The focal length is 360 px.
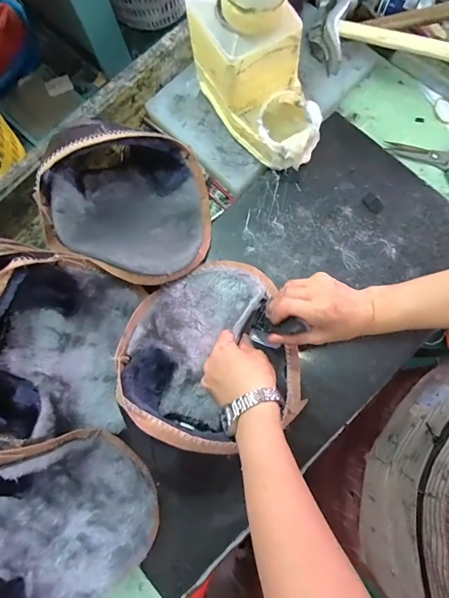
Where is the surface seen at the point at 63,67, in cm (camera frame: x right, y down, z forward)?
(-63.4, -90.9, 140.0)

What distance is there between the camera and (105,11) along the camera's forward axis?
1127 millimetres

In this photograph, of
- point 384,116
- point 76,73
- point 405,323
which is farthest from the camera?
point 76,73

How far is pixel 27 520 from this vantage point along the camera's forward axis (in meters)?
0.37

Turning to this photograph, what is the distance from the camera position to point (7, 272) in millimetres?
345

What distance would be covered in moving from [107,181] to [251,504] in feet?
1.44

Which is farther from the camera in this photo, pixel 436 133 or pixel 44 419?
pixel 436 133

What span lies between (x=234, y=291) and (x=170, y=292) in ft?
0.27

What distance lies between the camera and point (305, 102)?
1.528 ft

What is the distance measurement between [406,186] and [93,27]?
1.17 meters

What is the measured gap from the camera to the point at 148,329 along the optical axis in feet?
1.35

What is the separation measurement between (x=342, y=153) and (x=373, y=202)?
0.268 ft

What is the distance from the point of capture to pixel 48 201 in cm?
42.2

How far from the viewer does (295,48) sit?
1.404 ft

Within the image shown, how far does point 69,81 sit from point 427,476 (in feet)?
5.10

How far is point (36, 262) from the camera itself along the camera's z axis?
36.6 cm

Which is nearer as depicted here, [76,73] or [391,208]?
[391,208]

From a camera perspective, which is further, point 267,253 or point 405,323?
point 267,253

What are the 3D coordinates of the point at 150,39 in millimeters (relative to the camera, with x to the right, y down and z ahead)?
(-300, -1052, 1444)

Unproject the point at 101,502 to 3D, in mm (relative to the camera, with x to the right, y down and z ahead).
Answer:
(-138, 229, 400)

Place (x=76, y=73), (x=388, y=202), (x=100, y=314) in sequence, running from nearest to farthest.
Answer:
(x=100, y=314) < (x=388, y=202) < (x=76, y=73)

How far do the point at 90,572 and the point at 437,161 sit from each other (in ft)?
2.24

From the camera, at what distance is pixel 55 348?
0.42 m
